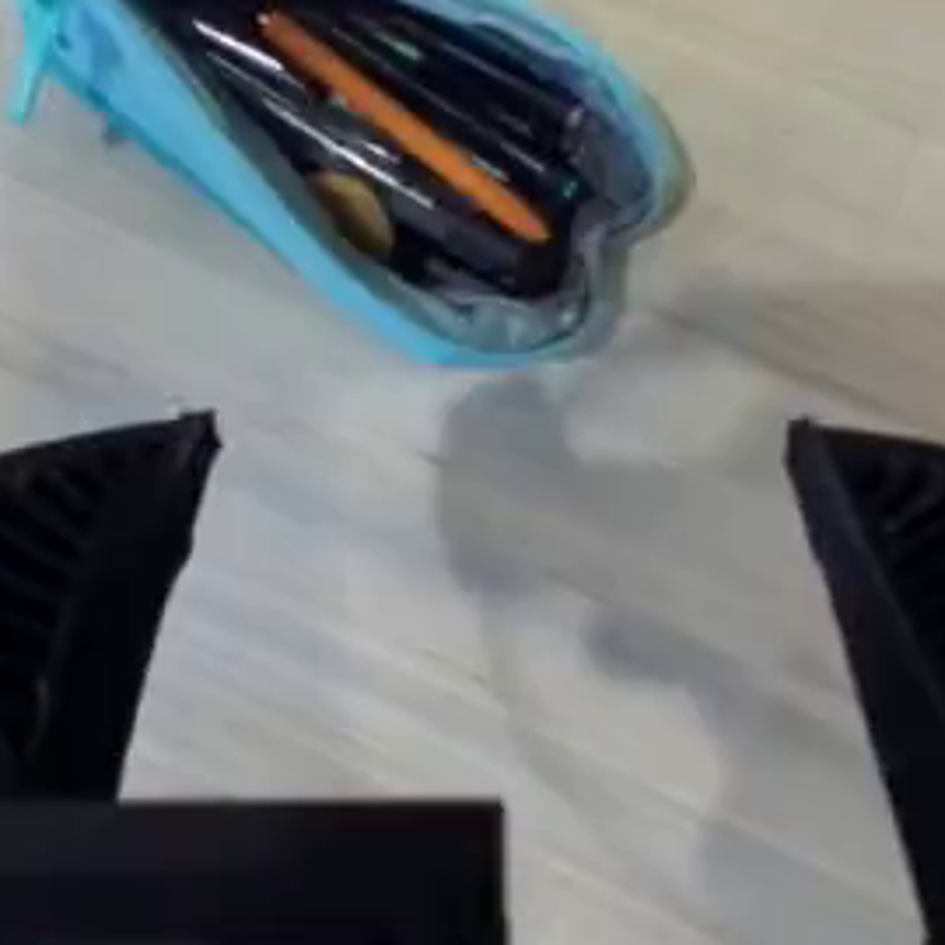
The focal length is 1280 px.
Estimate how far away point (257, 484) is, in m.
0.45
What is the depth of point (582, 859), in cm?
43.8
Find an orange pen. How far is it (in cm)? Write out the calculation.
Pixel: (376, 106)
Edges: (260, 16), (547, 239)
Apparent size = √((547 − 260)² + (239 − 16)²) = 363 px
Actual size ≈ 11.5 cm
Distance = focal length × actual size ÷ apparent size = 1280 × 11.5 ÷ 363 = 40.6 cm
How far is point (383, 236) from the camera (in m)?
0.41
